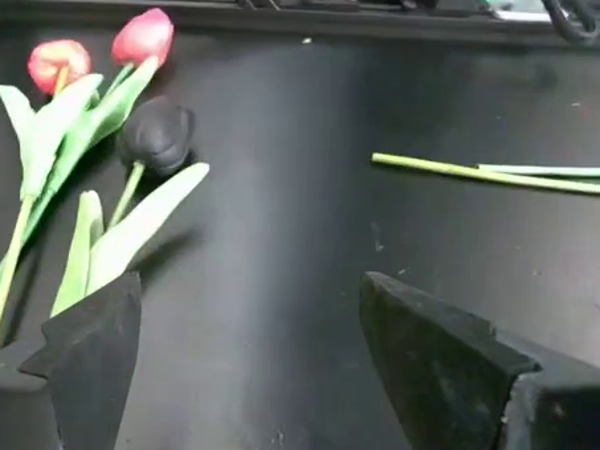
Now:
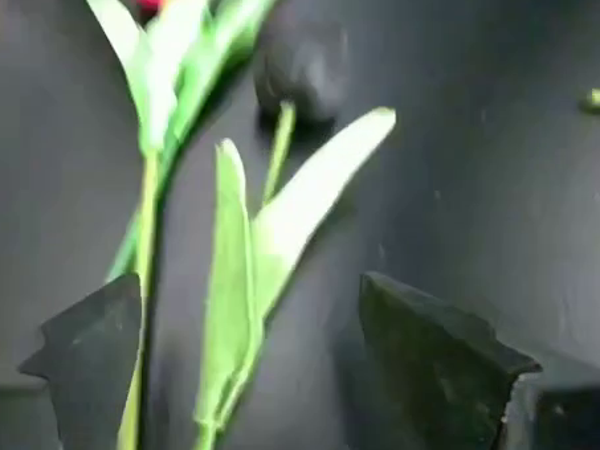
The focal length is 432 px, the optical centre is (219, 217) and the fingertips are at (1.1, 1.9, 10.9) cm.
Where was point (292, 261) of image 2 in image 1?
[119, 273]
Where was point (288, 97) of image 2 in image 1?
[137, 157]
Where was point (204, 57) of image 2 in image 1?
[82, 131]
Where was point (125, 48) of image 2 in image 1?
[21, 125]
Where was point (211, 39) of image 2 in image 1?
[88, 117]
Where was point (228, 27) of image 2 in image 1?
[102, 109]
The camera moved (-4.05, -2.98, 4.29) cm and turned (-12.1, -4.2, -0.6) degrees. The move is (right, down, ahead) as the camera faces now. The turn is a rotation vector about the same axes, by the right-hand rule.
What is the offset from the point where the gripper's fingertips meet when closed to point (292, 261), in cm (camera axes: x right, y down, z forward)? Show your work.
Same point in image 1: (119, 273)
Lens distortion: small
With the camera's turn undone = (119, 273) rotated by (12.1, 4.2, 0.6) degrees = (152, 180)
Disparity in x = 152 - 292 = -140 px
Pixels from centre = 152 - 219 = -67 px
Depth = (focal length * move right - pixels from centre * move ahead) / disparity = (432 * (-4.05) - (-67) * 4.29) / (-140) = (-1749.6 - (-287.43)) / (-140) = -1462.17 / (-140) = 10.4 cm
Right of the camera = (x - centre x) * depth / focal length = (292 - 219) * 10.4 / 432 = 1.8 cm
Down from the camera = (y - centre y) * depth / focal length = (261 - 217) * 10.4 / 432 = 1.1 cm
Offset = (right, down, depth) - fingertips = (1.8, 1.1, 10.4) - (1.1, 1.9, 10.9) = (0.7, -0.8, -0.5) cm
Between the fingers? yes
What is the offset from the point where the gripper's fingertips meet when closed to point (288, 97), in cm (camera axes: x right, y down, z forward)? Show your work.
Same point in image 1: (137, 157)
Lens distortion: small
With the camera's turn undone = (137, 157) rotated by (12.1, 4.2, 0.6) degrees = (167, 60)
Disparity in x = 167 - 288 = -121 px
Pixels from centre = 167 - 219 = -52 px
Depth = (focal length * move right - pixels from centre * move ahead) / disparity = (432 * (-4.05) - (-52) * 4.29) / (-121) = (-1749.6 - (-223.08)) / (-121) = -1526.52 / (-121) = 12.6 cm
Right of the camera = (x - centre x) * depth / focal length = (288 - 219) * 12.6 / 432 = 2.0 cm
Down from the camera = (y - centre y) * depth / focal length = (97 - 217) * 12.6 / 432 = -3.5 cm
Offset = (right, down, depth) - fingertips = (2.0, -3.5, 12.6) - (1.1, 1.9, 10.9) = (0.9, -5.4, 1.7) cm
Between the fingers? no
